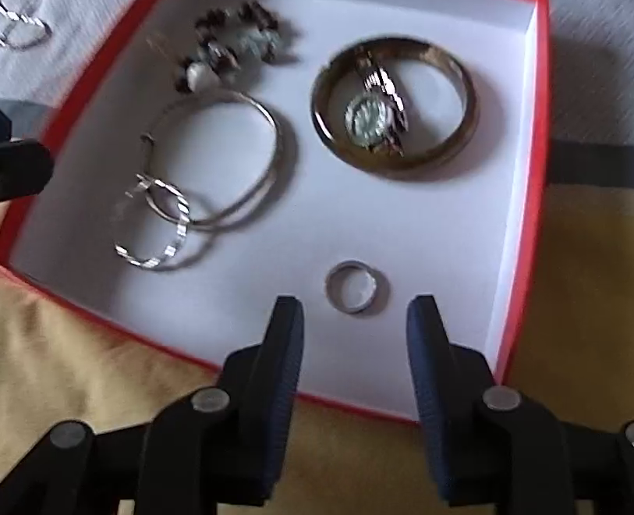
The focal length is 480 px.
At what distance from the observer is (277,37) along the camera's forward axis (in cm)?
23.0

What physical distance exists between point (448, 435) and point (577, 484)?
0.079ft

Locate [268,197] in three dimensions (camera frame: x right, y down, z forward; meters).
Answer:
(-0.021, -0.025, 0.203)

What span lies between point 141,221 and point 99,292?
37 millimetres

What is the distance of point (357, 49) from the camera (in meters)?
0.213

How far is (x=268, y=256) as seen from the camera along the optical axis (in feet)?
0.637

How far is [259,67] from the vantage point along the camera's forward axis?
0.745 feet

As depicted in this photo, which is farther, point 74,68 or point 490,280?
point 74,68

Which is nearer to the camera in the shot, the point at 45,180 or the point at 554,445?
the point at 554,445

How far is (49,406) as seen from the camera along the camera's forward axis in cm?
17.4

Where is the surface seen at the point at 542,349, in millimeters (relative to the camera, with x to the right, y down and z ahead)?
(83, 37, 164)

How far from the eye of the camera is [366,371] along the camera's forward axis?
17.4 cm

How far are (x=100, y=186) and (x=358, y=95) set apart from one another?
0.428 ft

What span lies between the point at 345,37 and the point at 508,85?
0.087 m

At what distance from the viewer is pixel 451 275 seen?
18.1cm

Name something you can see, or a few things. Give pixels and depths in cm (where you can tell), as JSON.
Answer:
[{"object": "thin silver bangle", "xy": [217, 158]}, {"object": "watch", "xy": [386, 108], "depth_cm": 19.9}, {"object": "red box", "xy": [539, 95], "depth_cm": 16.6}, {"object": "beaded bracelet", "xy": [232, 42]}, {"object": "ring", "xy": [353, 285]}, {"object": "small silver bracelet", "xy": [154, 224]}]

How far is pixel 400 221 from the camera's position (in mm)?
192

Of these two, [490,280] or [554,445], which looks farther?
[490,280]
